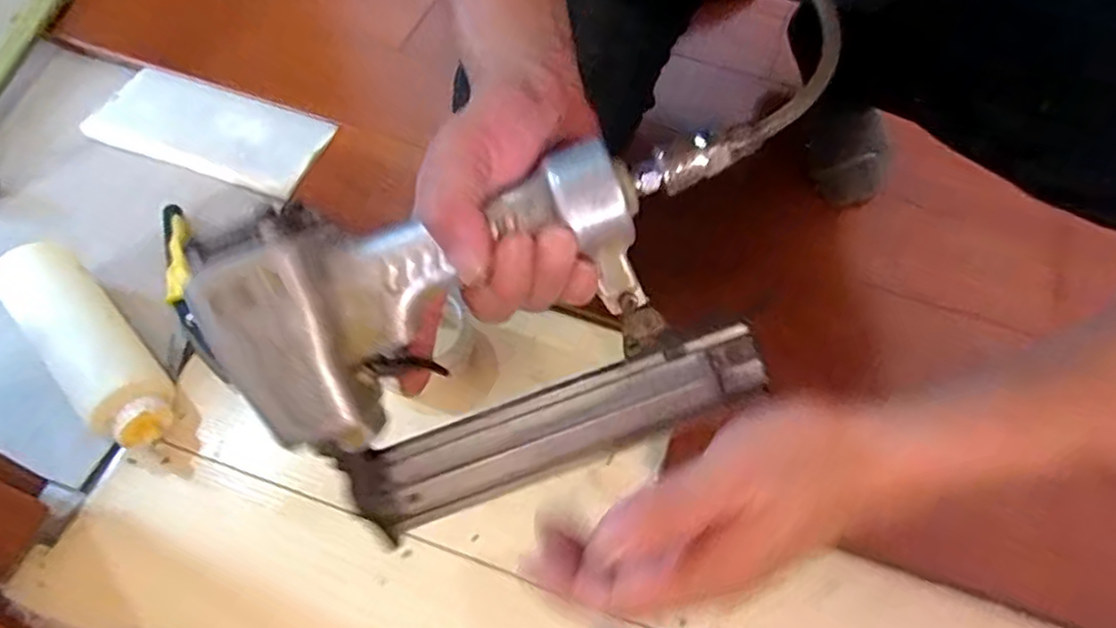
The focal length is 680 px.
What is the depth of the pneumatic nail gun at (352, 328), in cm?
32.5
